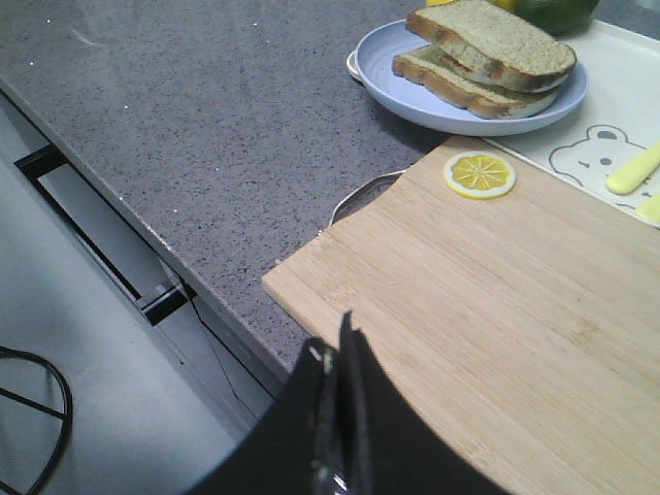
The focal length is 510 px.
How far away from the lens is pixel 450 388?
0.306 metres

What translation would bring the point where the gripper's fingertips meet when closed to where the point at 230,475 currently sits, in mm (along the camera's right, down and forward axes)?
(-15, -1, -52)

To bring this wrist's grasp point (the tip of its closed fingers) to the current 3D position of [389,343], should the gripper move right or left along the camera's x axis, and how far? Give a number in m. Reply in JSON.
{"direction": "right", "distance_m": 0.037}

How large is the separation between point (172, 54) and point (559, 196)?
472 mm

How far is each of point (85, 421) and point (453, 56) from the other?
3.973ft

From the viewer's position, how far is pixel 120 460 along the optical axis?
3.852 feet

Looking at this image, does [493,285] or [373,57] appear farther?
[373,57]

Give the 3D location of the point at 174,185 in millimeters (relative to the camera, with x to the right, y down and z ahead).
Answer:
(-139, -46, 466)

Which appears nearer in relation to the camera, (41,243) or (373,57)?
(373,57)

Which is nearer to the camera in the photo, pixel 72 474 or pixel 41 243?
pixel 72 474

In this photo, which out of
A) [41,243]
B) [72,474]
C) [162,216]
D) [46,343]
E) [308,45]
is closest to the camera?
[162,216]

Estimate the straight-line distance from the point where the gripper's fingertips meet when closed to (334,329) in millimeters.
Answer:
223

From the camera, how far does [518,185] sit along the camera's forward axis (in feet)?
1.367

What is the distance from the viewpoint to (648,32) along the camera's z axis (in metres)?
0.596

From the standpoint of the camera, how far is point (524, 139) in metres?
0.474

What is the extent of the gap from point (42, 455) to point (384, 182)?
118.1 centimetres

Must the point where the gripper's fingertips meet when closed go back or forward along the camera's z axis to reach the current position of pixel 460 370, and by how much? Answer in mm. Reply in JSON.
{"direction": "forward", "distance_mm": 196}

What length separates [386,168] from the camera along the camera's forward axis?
1.525 ft

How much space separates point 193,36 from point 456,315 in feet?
1.665

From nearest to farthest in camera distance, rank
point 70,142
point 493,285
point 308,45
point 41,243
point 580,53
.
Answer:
point 493,285 < point 70,142 < point 580,53 < point 308,45 < point 41,243

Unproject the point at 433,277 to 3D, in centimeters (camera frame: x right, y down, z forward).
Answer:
(7.6, 3.0, 36.0)

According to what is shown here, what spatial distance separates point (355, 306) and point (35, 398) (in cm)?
126.1

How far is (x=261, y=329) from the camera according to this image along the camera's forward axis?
14.17 inches

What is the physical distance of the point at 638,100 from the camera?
503 mm

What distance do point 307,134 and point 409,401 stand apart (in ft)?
0.959

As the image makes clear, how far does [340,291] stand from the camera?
357mm

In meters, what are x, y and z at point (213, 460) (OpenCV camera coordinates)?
(-0.256, 0.510, 1.162)
